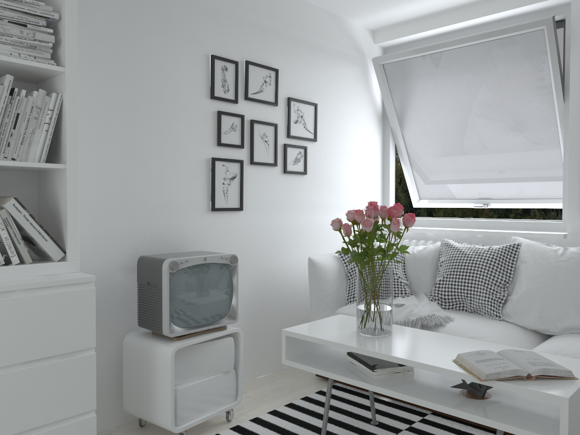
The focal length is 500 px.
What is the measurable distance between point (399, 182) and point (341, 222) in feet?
22.5

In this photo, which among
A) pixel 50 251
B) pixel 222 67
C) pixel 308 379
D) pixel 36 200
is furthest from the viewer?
pixel 308 379

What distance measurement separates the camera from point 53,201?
2.07 metres

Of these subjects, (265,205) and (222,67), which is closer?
(222,67)

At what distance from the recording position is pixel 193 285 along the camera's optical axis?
2333 millimetres

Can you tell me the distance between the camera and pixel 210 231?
2.87 metres

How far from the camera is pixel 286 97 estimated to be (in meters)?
3.31

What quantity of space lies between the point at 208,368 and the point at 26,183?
1164 mm

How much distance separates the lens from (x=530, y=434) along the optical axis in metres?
1.59

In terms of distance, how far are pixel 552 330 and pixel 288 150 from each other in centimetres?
186

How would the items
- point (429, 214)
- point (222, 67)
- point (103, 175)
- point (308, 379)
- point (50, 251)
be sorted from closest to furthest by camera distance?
point (50, 251) → point (103, 175) → point (222, 67) → point (308, 379) → point (429, 214)

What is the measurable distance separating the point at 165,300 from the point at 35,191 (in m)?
0.73

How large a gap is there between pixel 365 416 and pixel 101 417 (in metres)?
1.31

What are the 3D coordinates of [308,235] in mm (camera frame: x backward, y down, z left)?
(-3501, 128, -128)

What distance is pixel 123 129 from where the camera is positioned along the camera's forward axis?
2.47 m

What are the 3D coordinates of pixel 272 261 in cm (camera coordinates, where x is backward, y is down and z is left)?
(-325, 29, 12)

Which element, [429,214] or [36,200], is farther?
[429,214]

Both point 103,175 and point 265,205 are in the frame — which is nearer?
point 103,175

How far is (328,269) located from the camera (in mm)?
3208

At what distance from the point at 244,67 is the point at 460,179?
201 cm

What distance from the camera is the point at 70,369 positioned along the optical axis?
186cm

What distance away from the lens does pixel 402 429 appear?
2.44 m

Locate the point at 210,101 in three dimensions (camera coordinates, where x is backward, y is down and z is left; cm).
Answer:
(-286, -66, 45)
